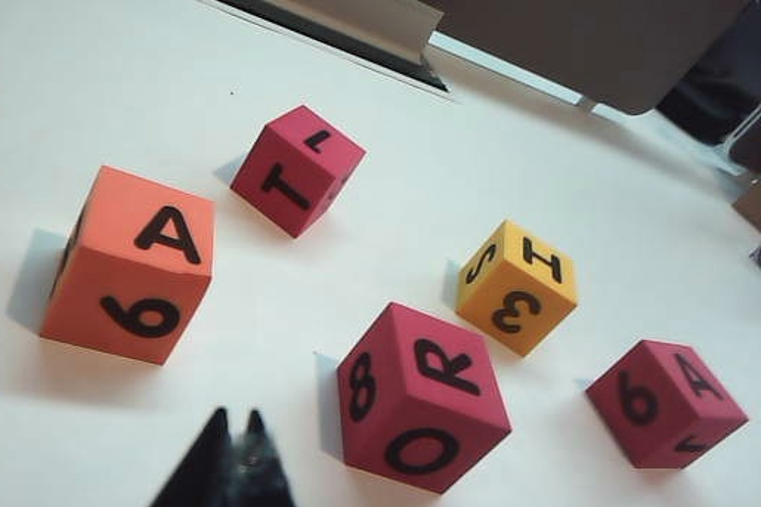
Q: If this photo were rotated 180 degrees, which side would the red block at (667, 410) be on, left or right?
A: left
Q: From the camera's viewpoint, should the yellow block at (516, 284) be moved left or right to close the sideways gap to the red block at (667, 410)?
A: right
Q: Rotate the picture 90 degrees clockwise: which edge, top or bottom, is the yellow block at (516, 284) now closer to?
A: bottom
